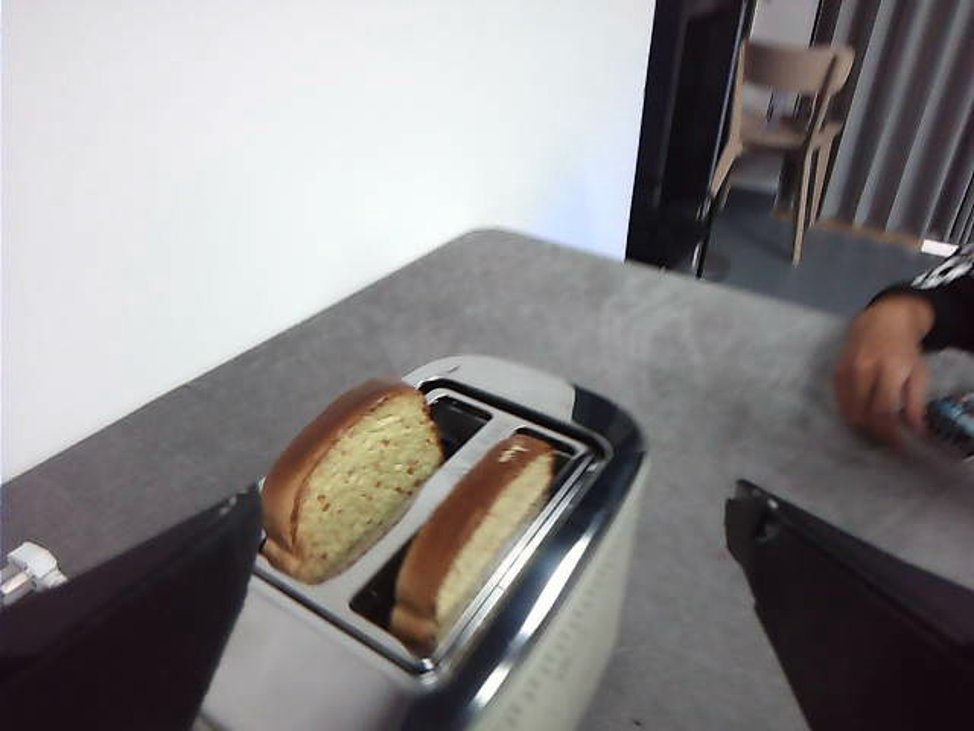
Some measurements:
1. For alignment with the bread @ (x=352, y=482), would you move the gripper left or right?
left
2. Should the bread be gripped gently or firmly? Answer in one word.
Gently
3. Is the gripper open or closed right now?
The gripper is open, with a wide gap between its two dark fingers.
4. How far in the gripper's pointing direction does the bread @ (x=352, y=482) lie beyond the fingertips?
170 mm
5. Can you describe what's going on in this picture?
A shiny toaster sits on a grey surface between two dark gripper fingers, with a slice of bread in each of its two slots. A person's hand is at the right edge near a dark object. A white wall is behind on the left, and a wooden chair stands in the background at the upper right.
